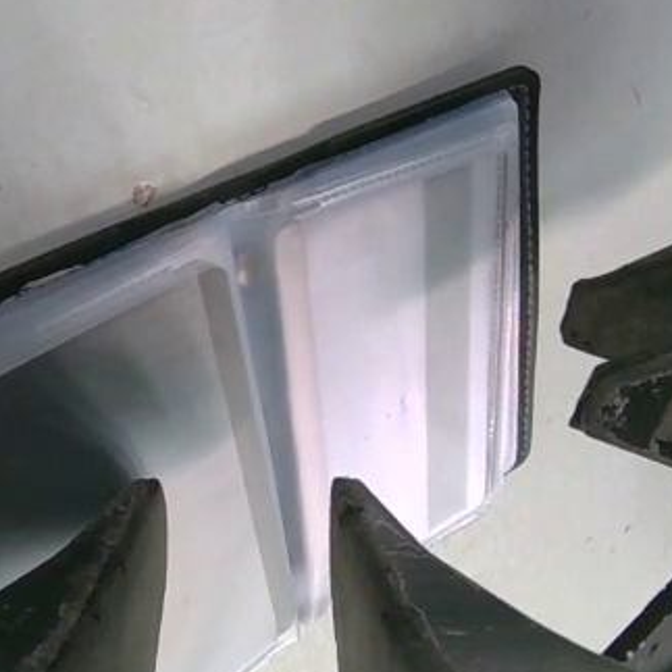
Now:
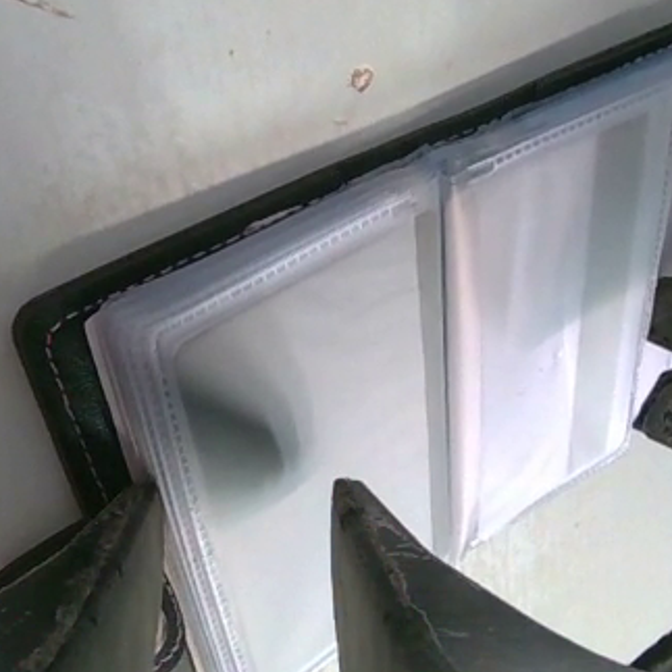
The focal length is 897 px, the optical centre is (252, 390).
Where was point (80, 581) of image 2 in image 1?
on the gripper
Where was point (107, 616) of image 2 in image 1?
on the gripper
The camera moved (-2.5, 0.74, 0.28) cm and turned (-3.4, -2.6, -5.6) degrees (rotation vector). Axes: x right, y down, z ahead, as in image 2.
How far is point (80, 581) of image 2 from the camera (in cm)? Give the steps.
In image 1: it moves with the camera, so can't triangulate
Depth ≈ 9.8 cm
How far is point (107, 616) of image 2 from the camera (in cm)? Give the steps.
In image 1: it moves with the camera, so can't triangulate
Depth ≈ 9.2 cm
